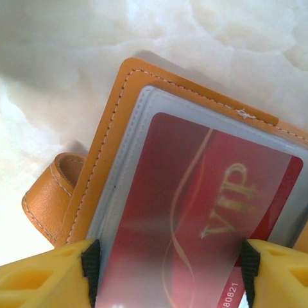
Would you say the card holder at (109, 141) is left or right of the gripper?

left

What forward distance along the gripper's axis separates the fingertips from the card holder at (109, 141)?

about 1.1 centimeters

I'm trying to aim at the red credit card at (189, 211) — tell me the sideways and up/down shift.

0.6 centimeters to the right and 2.0 centimeters up

